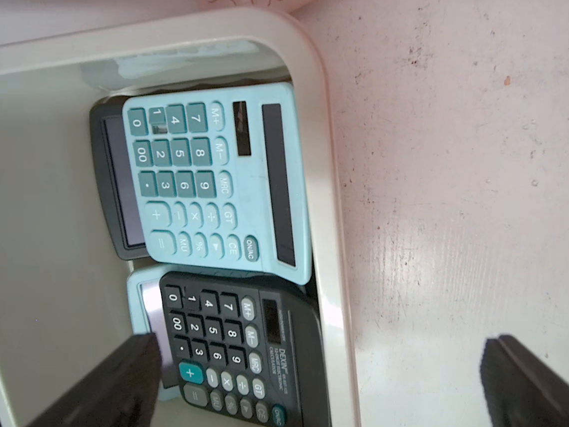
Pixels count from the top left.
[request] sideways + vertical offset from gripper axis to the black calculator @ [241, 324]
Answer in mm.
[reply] 67 millimeters to the left and 128 millimeters down
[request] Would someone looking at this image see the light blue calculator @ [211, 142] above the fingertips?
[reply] yes
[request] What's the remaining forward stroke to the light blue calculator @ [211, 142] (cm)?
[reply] 14.4 centimeters
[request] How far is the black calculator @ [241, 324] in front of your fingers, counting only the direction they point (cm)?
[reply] 11.6 centimeters
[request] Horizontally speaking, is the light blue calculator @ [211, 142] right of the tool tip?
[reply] no
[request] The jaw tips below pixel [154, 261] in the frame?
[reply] yes
